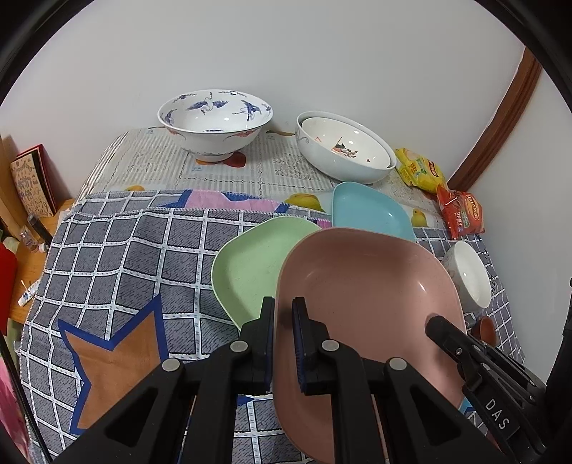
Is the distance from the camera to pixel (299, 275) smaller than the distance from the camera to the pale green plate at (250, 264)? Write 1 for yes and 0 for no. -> 1
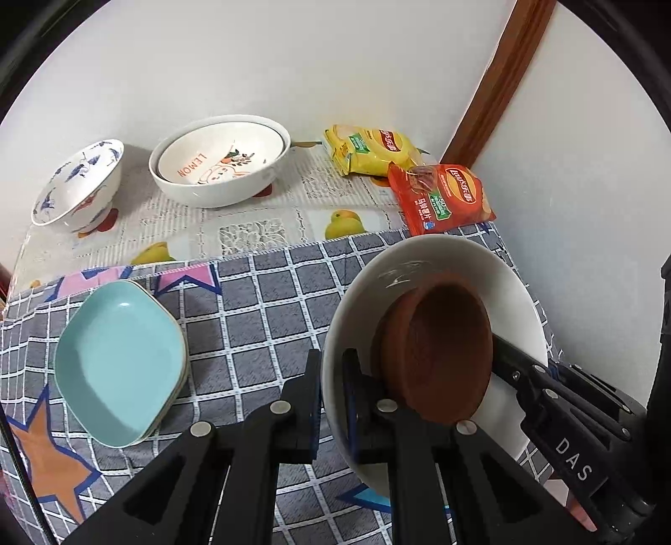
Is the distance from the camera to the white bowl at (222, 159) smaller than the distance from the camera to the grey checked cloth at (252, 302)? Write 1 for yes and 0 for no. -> 0
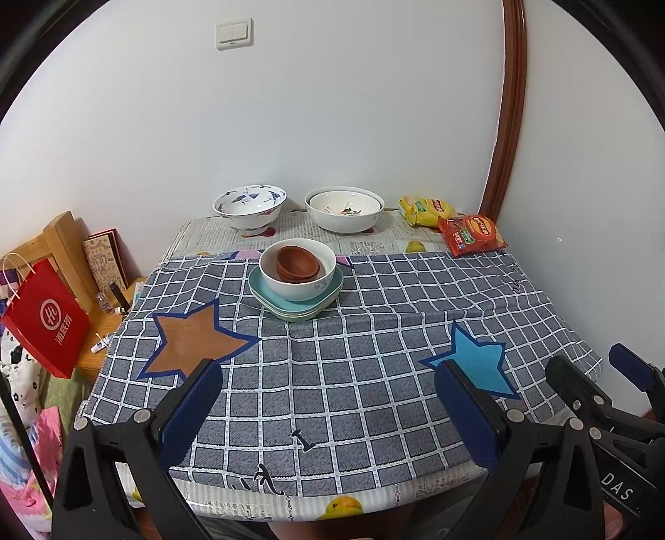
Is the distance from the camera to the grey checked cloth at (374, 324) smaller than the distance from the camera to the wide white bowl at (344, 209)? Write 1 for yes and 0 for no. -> 1
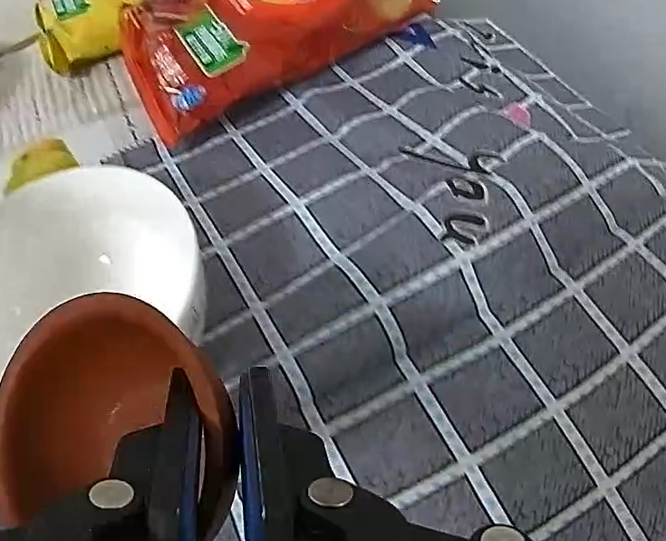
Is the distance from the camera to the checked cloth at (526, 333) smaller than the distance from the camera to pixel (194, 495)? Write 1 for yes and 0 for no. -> 0
